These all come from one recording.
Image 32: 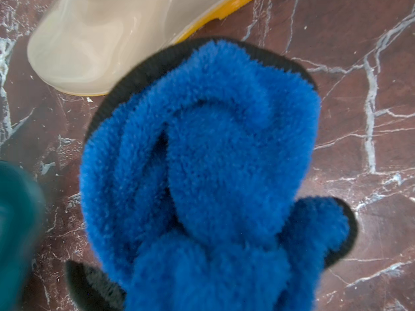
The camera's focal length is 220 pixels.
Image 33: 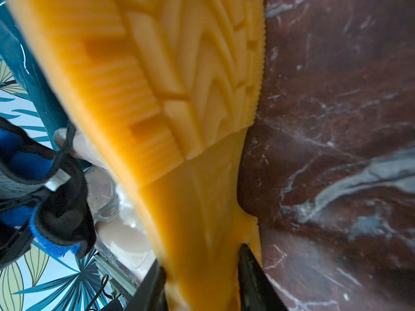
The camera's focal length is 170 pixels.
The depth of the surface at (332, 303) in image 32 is 8 in.
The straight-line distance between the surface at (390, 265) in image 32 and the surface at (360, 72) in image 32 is 6 in.
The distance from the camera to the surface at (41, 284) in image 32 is 11 in.
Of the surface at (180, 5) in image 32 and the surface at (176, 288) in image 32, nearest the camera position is the surface at (176, 288) in image 32.
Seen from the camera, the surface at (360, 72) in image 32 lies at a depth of 7 in.
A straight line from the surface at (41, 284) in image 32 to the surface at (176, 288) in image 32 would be 13 in long.
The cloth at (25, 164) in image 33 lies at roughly 8 in from the camera.
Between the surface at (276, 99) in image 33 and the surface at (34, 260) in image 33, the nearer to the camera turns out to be the surface at (276, 99) in image 33.
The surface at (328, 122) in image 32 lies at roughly 7 in from the camera.
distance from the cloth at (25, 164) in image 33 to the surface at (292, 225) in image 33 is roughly 11 in
